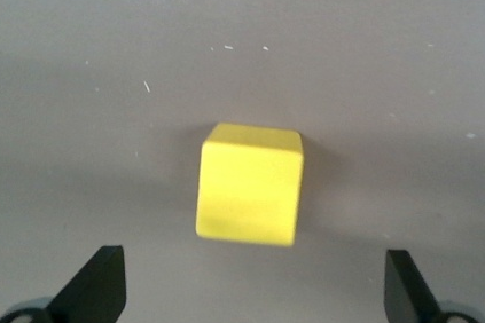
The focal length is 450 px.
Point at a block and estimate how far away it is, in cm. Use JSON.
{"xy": [249, 183], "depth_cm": 22.2}
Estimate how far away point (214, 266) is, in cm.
27.7
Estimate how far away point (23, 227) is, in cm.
27.6
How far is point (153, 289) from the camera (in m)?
0.280
